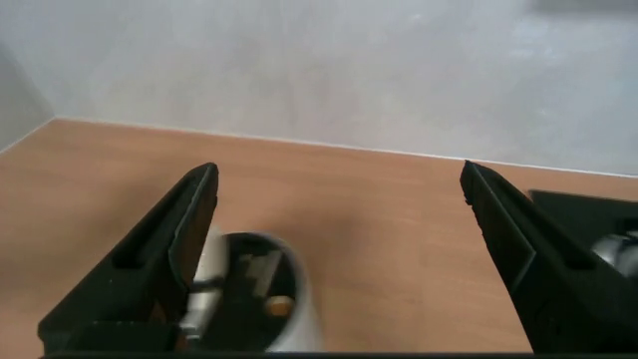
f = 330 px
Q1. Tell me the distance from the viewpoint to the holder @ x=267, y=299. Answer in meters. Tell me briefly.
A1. 0.323 metres from the camera.

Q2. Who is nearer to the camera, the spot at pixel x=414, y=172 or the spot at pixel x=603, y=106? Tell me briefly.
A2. The spot at pixel x=603, y=106 sits closer.

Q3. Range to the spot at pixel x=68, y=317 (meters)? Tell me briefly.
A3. It's 0.065 metres away.

